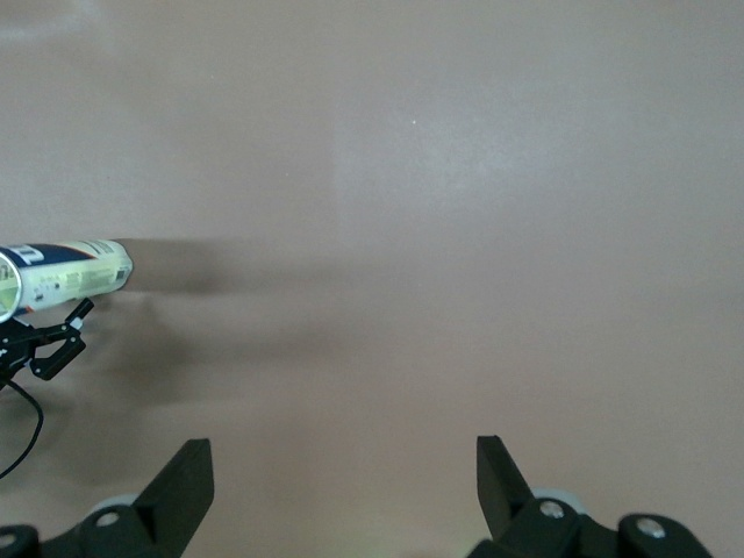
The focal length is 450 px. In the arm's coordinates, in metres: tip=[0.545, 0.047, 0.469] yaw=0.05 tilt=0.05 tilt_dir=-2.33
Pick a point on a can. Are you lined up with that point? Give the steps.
Can: pixel (42, 276)
Spot straight below the gripper: (376, 272)
Offset right in the image ≈ -0.322 m
Offset up in the image ≈ 0.024 m
Image right, in the arm's axes = (cos(yaw), sin(yaw)) = (cos(0.05), sin(0.05)) = (0.999, 0.050)
Image up, in the arm's axes = (-sin(yaw), cos(yaw)) = (-0.050, 0.999)
Move = offset right × image right + offset up × image up = -0.322 × (0.999, 0.050) + 0.024 × (-0.050, 0.999) = (-0.323, 0.008) m
New position = tip + move = (0.545, 0.047) + (-0.323, 0.008) = (0.222, 0.055) m
Distance to move = √((-0.323)² + 0.008²) = 0.323 m
Lined up (within 0.02 m)? 0.323 ≥ 0.02, so no
